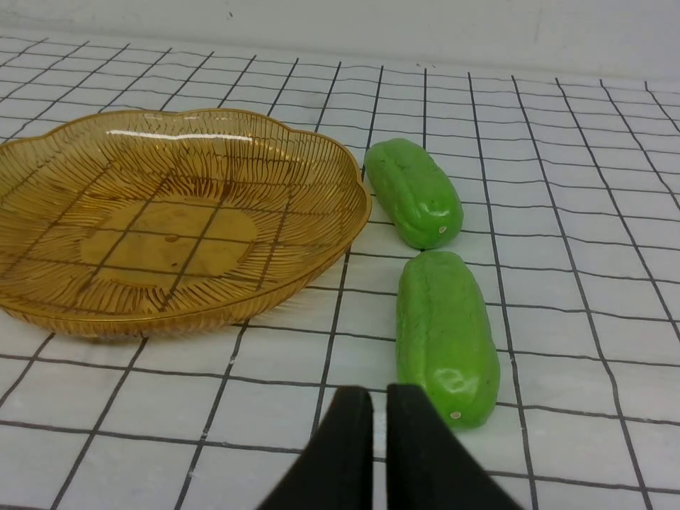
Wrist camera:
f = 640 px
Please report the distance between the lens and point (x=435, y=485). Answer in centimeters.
8.0 cm.

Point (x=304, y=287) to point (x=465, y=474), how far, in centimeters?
27.3 cm.

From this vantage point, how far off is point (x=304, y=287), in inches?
13.9 in.

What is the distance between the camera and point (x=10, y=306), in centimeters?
30.9 cm.

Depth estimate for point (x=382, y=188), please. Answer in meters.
0.439 m.

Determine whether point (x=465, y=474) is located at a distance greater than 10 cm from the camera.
Nope.

